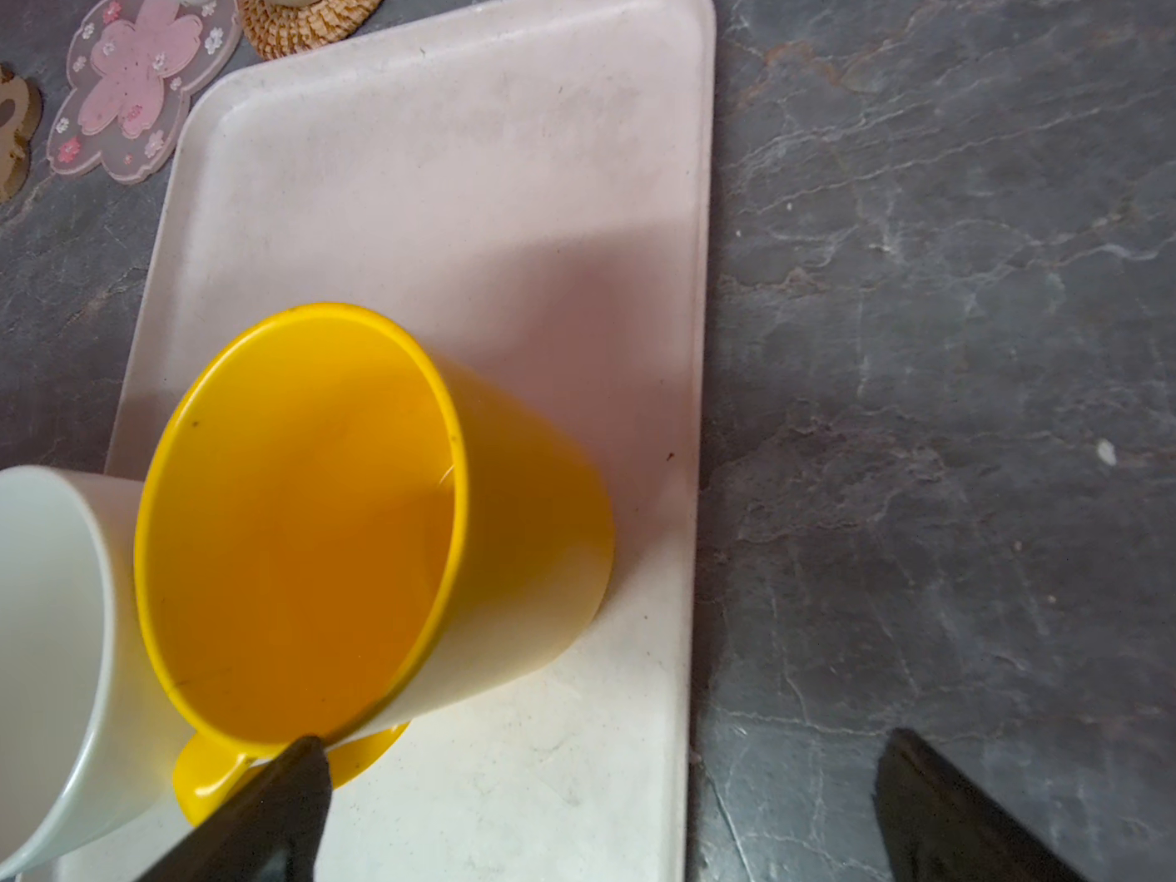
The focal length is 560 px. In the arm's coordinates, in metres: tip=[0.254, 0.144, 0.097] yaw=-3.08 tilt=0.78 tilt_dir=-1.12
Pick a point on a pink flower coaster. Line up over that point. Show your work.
Pink flower coaster: pixel (153, 46)
Where the gripper would land: (684, 693)
Gap right in the image ~ -0.301 m
Gap up in the image ~ 0.325 m
Image right, in the arm's axes = (cos(yaw), sin(yaw)) = (cos(-3.08), sin(-3.08)) = (-0.998, -0.062)
Image up, in the arm's axes = (-sin(yaw), cos(yaw)) = (0.062, -0.998)
Move = gap right * image right + gap up * image up = -0.301 * (-0.998, -0.062) + 0.325 * (0.062, -0.998) = (0.321, -0.306) m
Goal = tip + move = (0.254, 0.144) + (0.321, -0.306) = (0.575, -0.162) m
Length of the move = sqrt(0.321**2 + (-0.306)**2) = 0.443 m
Lined up already (within 0.02 m)? 0.443 >= 0.02, so no
